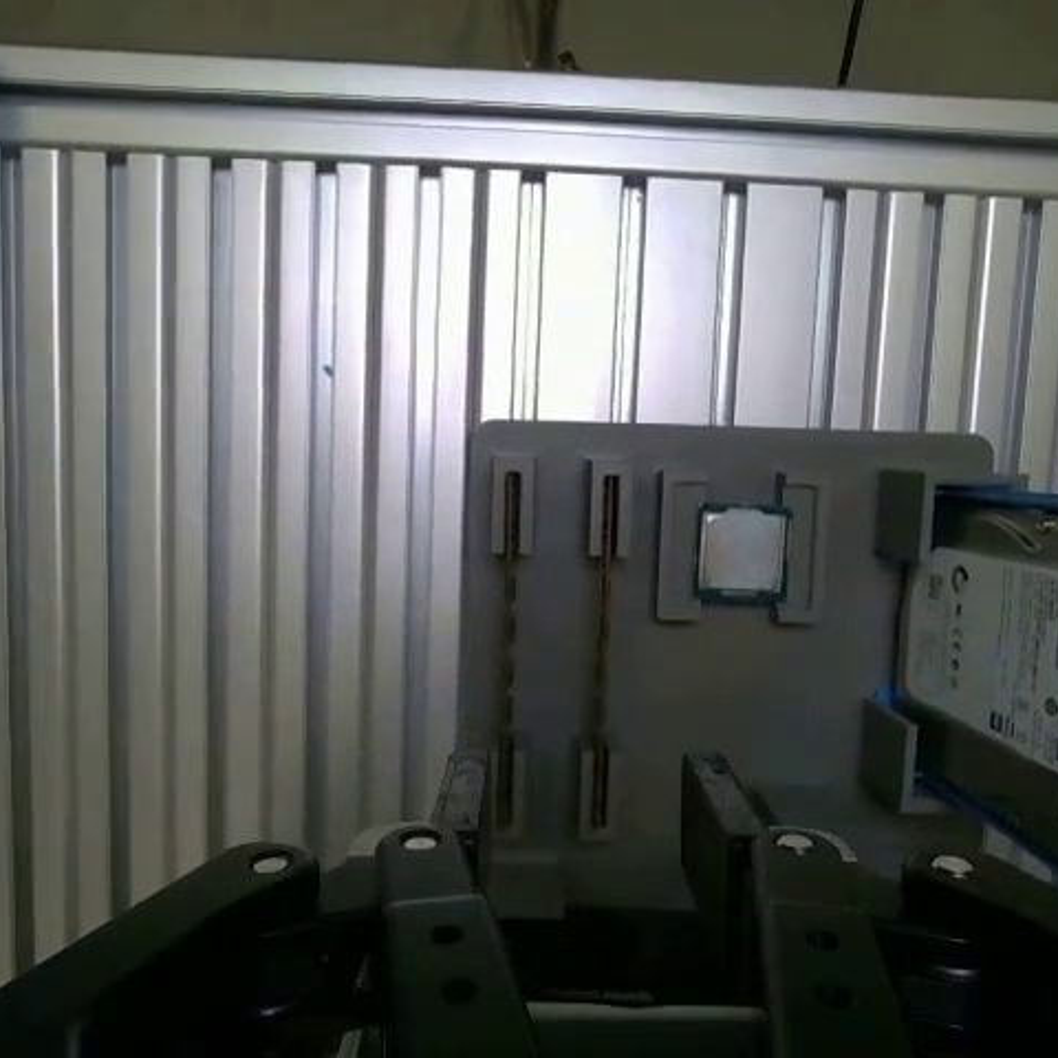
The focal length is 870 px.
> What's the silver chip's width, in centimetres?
3
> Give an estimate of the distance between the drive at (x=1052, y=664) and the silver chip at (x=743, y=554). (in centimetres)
11
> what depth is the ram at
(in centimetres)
34
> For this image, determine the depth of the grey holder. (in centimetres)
35
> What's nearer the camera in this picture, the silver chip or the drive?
drive
